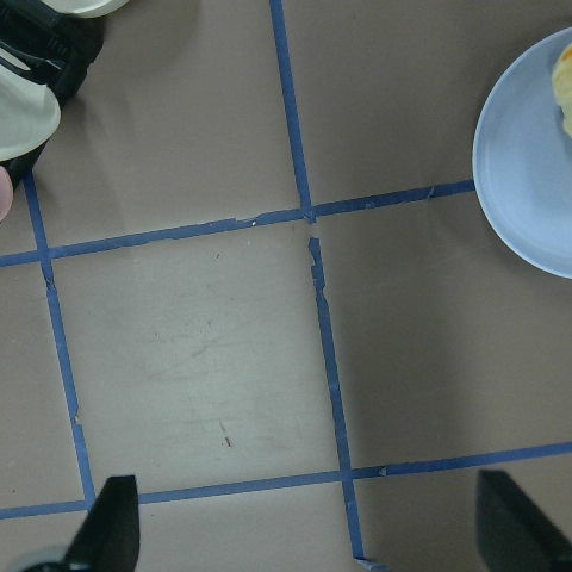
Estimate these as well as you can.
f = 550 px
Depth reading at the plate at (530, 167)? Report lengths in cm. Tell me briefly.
Maybe 45.4 cm.
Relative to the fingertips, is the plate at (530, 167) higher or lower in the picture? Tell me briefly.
The plate at (530, 167) is higher in the picture.
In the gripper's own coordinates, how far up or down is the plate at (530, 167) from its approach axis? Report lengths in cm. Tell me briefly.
The gripper should go 12.3 cm up.
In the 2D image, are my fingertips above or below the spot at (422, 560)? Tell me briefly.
The fingertips appear above the spot at (422, 560) in the 2D image.
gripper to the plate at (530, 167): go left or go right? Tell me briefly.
The plate at (530, 167)? right.
